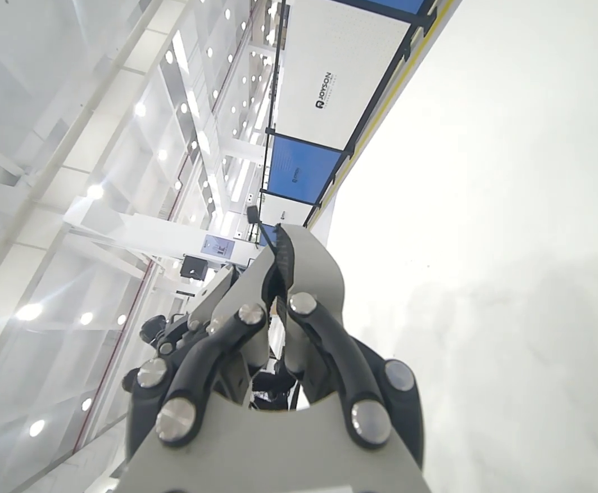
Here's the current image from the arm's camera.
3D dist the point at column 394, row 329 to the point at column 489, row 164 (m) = 0.163
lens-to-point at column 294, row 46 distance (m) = 2.093
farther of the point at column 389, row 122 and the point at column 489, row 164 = point at column 389, row 122
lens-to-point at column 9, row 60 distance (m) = 3.468
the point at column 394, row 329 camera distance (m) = 0.261
